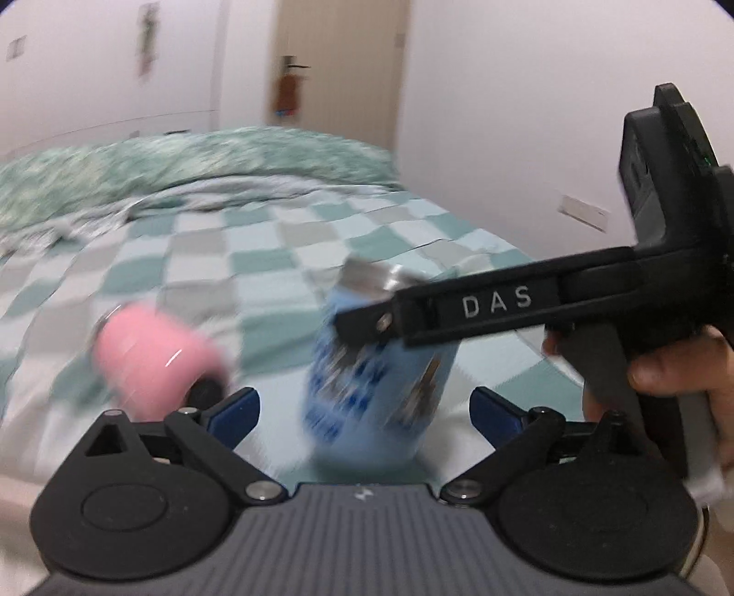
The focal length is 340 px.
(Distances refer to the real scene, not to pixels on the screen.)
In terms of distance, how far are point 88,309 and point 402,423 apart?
0.394 m

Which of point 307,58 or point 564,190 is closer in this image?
point 564,190

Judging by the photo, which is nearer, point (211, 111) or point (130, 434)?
point (130, 434)

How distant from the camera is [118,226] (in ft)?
1.780

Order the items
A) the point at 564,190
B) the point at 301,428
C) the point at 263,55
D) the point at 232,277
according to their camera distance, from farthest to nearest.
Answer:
the point at 263,55 → the point at 564,190 → the point at 232,277 → the point at 301,428

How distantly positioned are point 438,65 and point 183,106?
4.916 feet

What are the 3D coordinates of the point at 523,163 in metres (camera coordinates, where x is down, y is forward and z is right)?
(-0.688, 1.438, 0.763)

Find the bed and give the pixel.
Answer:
(257, 256)

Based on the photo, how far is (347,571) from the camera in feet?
0.135

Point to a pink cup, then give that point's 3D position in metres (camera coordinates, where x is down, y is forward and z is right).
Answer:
(151,358), at (0.035, 0.198, -0.145)

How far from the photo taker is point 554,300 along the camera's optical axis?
10.5 cm

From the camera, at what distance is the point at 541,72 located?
1.176 metres

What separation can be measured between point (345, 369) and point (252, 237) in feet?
1.509

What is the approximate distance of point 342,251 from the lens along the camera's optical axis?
21.30 inches

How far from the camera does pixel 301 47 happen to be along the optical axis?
5.044ft

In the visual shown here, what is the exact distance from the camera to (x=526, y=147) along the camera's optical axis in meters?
1.391

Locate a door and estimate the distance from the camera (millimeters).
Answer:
(339, 69), 1717 millimeters

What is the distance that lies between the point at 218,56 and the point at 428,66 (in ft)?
4.155

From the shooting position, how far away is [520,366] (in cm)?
32.4

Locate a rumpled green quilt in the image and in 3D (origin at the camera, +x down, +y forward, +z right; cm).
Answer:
[192, 160], at (-34.2, 68.3, -40.7)

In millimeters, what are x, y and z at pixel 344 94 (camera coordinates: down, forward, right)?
(-1299, 1821, -130)

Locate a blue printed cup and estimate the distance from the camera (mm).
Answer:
(376, 380), 162 mm
